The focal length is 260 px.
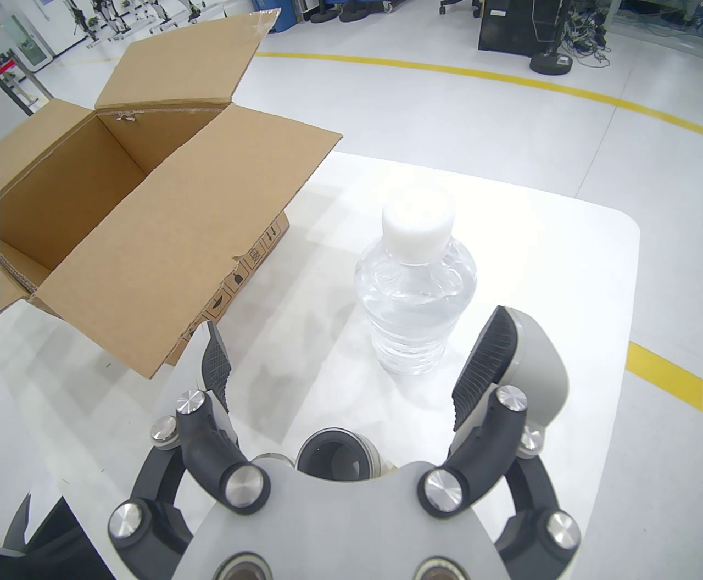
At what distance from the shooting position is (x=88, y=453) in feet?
0.894

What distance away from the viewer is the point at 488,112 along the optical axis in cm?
152.5

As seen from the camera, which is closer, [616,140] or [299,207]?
[299,207]

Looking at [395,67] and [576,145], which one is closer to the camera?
[576,145]

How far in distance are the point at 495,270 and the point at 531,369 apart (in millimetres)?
242

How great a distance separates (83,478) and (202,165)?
0.341m

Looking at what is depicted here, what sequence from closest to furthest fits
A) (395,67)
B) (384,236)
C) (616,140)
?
1. (384,236)
2. (616,140)
3. (395,67)

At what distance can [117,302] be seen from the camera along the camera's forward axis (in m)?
0.161

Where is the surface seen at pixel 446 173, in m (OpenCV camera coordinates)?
(0.141, -0.167, 0.373)

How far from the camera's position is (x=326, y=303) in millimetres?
307

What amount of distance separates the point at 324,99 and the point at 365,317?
217.9 centimetres

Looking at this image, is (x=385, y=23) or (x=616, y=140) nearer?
(x=616, y=140)

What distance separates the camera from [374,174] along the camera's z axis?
402 millimetres

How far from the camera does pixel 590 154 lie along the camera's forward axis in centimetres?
123.1

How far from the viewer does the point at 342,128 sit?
1.674 metres

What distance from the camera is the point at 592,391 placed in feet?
0.719

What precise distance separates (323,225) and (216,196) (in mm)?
188

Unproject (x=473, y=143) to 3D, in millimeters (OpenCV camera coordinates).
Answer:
(687, -811, 1410)

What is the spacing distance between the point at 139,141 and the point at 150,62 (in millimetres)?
107

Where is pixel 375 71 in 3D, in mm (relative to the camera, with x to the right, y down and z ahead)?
(221, -1737, 2005)

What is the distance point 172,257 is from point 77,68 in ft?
19.190

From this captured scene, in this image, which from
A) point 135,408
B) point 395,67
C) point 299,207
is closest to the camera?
point 135,408

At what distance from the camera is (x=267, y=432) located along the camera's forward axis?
0.250 m
